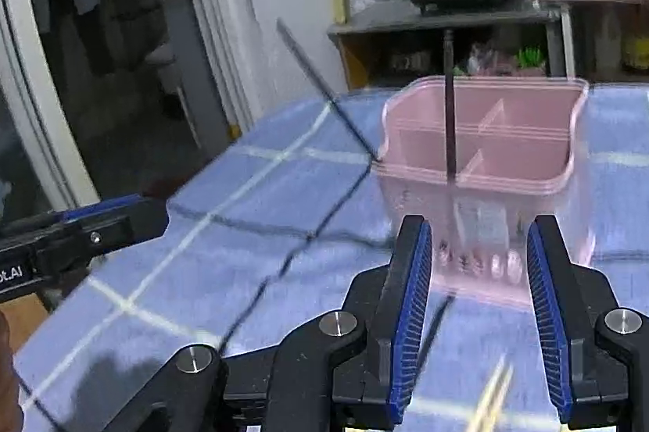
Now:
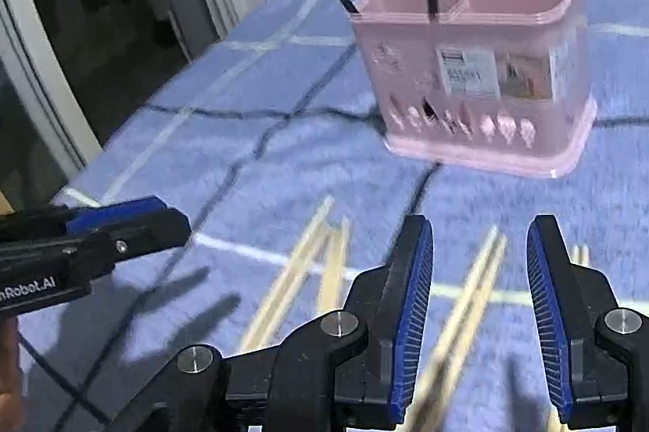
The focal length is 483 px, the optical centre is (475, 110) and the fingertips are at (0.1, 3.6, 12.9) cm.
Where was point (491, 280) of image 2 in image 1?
[499, 405]
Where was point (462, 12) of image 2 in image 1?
[478, 174]
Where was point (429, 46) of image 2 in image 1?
[447, 198]
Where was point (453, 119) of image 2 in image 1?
[465, 254]
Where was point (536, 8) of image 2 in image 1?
[543, 175]
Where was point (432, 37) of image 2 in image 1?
[449, 191]
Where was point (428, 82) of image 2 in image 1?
[445, 226]
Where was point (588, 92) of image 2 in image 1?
[588, 227]
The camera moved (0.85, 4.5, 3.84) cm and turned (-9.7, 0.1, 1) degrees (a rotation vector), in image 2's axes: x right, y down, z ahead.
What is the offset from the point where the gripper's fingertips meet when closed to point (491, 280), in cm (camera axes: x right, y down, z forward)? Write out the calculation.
In image 1: (499, 405)
Lens distortion: too large to triangulate
Depth by eye ≈ 24.5 cm
Right of the camera ≈ 0.9 cm
Down from the camera ≈ 9.0 cm
From the fingertips = (right, down, depth) - fingertips = (0.9, 9.0, 24.5) - (0.1, 3.6, 12.9) = (0.8, 5.4, 11.6) cm
If I closed now, would that point be between the fingertips? no
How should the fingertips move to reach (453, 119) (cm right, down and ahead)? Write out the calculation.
In image 1: (465, 254)
Lens distortion: too large to triangulate
Depth by eye ≈ 31.8 cm
Right of the camera = (x - centre x) * depth / focal length = (453 - 475) * 31.8 / 483 = -1.4 cm
Down from the camera = (y - centre y) * depth / focal length = (119 - 110) * 31.8 / 483 = 0.6 cm
From the fingertips = (right, down, depth) - fingertips = (-1.4, 0.6, 31.8) - (0.1, 3.6, 12.9) = (-1.5, -3.0, 18.9) cm
If I closed now, would that point be between the fingertips? no
